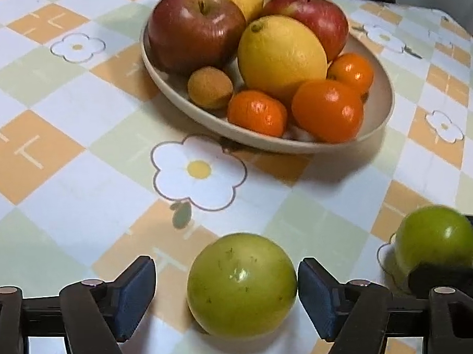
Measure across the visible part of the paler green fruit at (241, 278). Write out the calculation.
Physical size ≈ 4.3 cm
Edge pixels: (241, 233), (241, 338)
Size in pixels = 338 - 233 = 105 px
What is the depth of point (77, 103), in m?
0.242
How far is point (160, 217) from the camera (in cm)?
20.2
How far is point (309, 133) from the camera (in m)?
0.220
